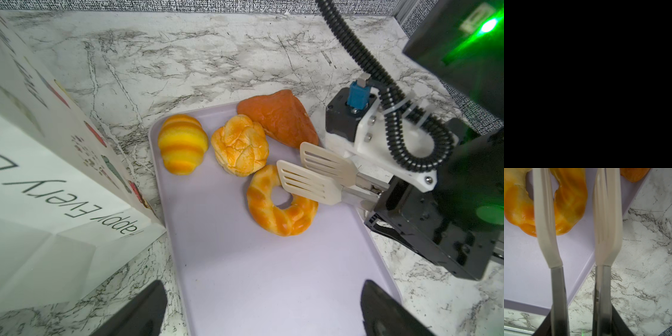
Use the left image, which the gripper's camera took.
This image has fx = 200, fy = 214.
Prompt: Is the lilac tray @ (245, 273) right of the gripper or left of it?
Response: left

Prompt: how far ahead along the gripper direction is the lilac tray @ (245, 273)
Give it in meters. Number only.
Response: 0.119

